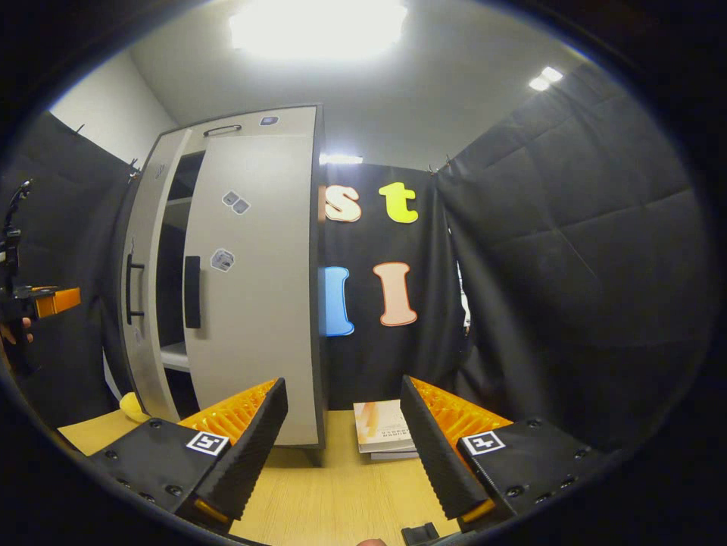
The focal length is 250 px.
Input: What is the depth value of point x=236, y=318 (centimeters)? Number only.
Output: 38.9
Input: What distance separates point x=297, y=349 from the camera (centimeters)? Number only.
Output: 42.2
Input: Between point x=179, y=262 and point x=222, y=353, which is further from where the shot was taken?
Output: point x=179, y=262
